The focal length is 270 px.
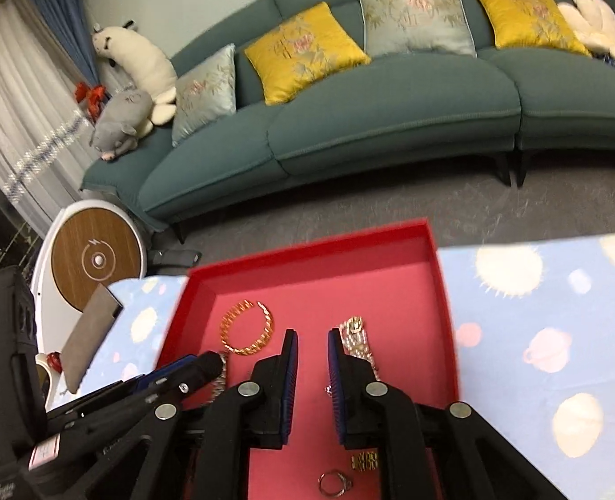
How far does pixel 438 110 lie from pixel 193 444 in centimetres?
70.3

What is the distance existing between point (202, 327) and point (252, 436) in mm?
232

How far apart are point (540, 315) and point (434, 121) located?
0.556 meters

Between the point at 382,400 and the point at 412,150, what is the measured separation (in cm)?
70.1

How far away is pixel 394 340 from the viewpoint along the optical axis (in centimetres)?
18.8

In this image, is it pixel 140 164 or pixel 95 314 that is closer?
pixel 95 314

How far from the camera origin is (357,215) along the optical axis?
0.899 meters

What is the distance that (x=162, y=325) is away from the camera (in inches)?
12.36

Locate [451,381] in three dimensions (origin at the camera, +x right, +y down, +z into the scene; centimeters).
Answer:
(8.3, 7.5, 12.9)

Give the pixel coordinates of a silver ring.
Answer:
(333,483)

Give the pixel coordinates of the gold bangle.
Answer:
(245, 327)

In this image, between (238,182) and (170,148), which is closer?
(238,182)

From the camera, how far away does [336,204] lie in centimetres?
98.5

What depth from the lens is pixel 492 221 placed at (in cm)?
64.8

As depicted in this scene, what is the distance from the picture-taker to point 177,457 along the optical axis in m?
0.050

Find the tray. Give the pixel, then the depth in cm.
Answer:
(309, 288), 25.5 cm

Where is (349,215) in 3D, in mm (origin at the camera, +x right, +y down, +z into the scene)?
(142, -119, 916)

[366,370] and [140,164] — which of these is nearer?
[366,370]

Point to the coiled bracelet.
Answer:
(357, 339)

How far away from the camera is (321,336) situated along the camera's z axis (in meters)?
0.216

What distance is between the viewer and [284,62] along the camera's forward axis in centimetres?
85.2
